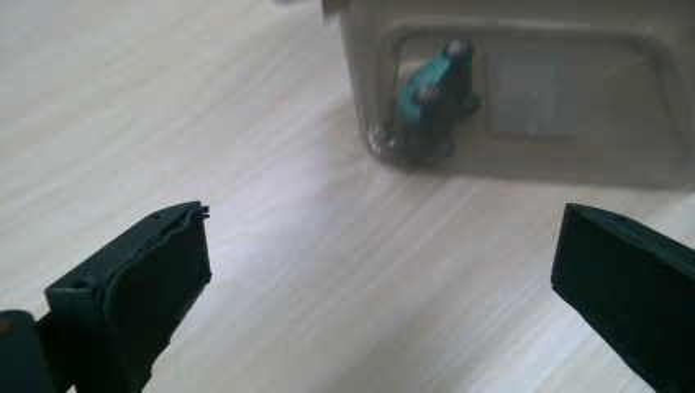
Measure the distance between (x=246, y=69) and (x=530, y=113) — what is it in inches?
7.58

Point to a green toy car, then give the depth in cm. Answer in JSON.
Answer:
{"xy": [430, 92], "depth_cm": 18.4}

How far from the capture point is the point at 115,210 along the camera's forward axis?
210 mm

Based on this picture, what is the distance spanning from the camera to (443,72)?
0.604 ft

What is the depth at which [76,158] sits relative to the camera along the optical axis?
228mm

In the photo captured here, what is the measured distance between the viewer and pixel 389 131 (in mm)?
222

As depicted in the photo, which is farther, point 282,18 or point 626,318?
point 282,18

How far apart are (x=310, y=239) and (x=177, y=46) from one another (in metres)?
0.19

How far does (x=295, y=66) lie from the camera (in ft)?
0.82

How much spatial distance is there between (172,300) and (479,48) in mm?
249

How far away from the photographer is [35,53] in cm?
27.3

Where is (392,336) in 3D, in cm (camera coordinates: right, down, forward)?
(2.2, 6.8, 17.3)

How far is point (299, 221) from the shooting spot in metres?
0.20

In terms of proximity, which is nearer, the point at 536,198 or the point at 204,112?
the point at 536,198

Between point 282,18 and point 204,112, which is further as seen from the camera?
point 282,18

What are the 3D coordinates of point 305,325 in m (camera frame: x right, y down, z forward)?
(-0.021, 0.064, 0.178)

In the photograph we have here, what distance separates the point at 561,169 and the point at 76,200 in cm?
29.0

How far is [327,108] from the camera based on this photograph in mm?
233
